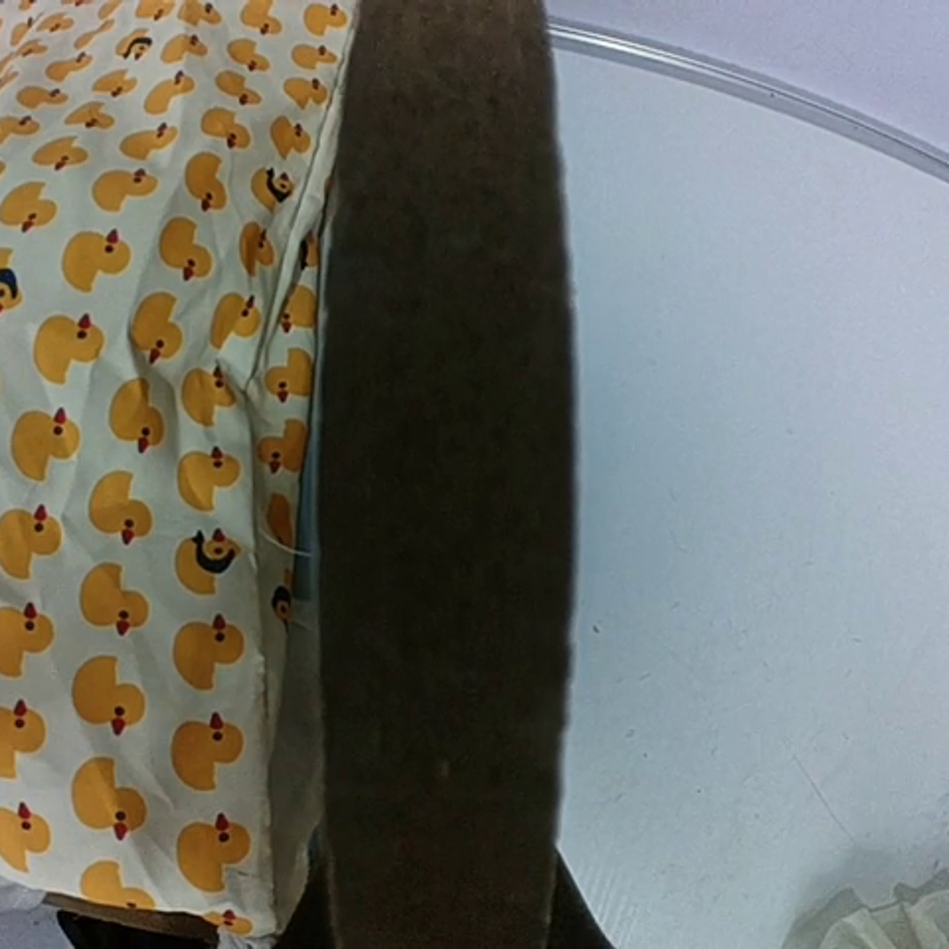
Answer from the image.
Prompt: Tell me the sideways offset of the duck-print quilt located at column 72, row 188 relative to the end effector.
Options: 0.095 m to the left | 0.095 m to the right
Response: 0.095 m to the left

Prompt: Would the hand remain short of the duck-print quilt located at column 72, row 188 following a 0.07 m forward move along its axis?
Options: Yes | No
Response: Yes

